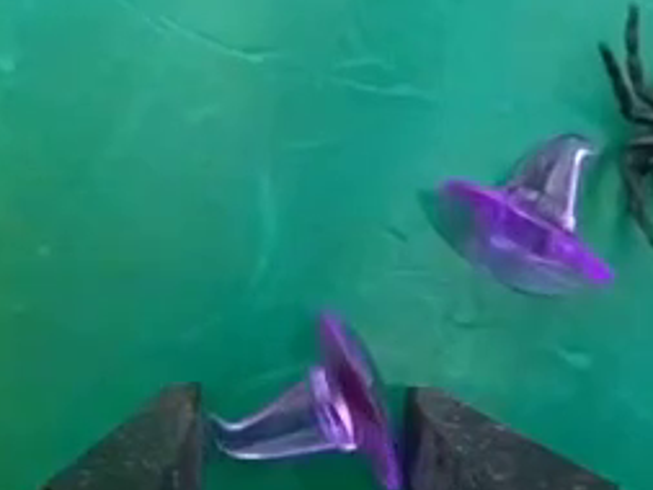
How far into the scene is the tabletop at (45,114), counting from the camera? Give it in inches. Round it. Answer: 4 inches
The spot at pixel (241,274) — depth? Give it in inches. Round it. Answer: 4 inches
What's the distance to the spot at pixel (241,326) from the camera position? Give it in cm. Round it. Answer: 11 centimetres
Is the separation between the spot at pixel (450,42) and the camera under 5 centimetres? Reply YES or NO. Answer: NO
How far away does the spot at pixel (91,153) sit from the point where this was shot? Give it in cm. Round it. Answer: 11 centimetres
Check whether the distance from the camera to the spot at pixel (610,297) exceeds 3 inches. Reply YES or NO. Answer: YES
